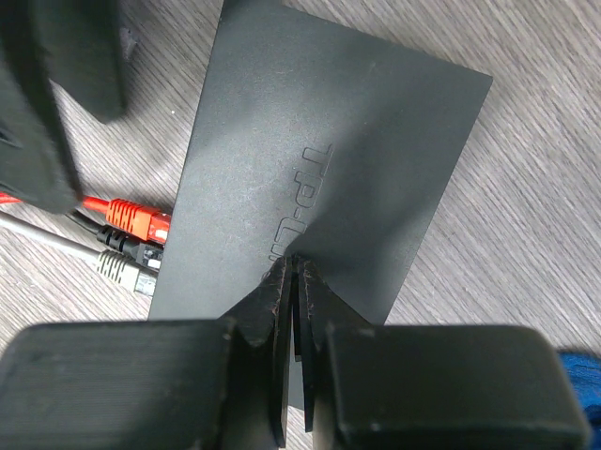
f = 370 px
Between the switch at [319, 159] and the black plug at [127, 247], the nearer to the camera turns out to be the switch.
Between point [451, 205] and point [27, 114], the nearer to the camera turns out to be point [27, 114].
Between the grey plug at [118, 270] and point [314, 254], the nearer to the camera turns out to be point [314, 254].
Between point [134, 127] and point [26, 53], the nearer to the camera turns out to be point [26, 53].
From the viewpoint of this photo, point [544, 274] is 16.7 cm away.
The distance of the switch at [319, 159] from the grey plug at [118, 270] is about 10.9 cm.
Along the camera's viewing axis, point [542, 71] is 14.6 cm out.
